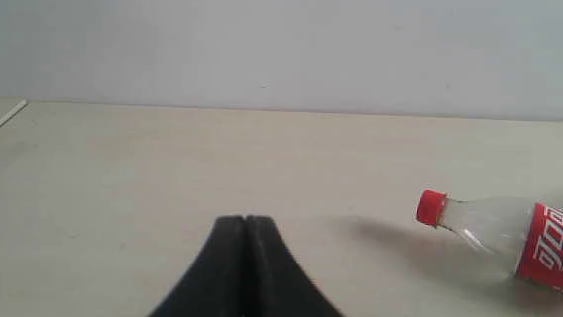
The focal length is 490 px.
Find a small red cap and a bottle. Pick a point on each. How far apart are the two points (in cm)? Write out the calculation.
Small red cap: at (431, 202), depth ≈ 39.9 cm
Bottle: at (517, 232), depth ≈ 37.9 cm
Gap across the image ≈ 6.1 cm
Depth gap = 39.9 - 37.9 = 2.0 cm
Straight-line distance = √(gap across the image² + depth gap²) = √(6.1² + 2.0²) = 6.4 cm
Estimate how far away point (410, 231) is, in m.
0.442
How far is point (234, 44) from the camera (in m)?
0.629
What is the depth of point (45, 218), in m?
0.468
